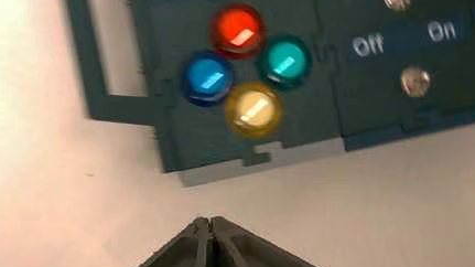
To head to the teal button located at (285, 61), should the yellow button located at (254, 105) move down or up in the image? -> up
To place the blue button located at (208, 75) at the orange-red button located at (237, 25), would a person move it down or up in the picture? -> up
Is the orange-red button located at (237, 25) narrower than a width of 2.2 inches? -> yes
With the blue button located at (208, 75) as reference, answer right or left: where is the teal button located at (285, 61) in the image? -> right
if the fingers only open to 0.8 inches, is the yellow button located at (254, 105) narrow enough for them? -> no
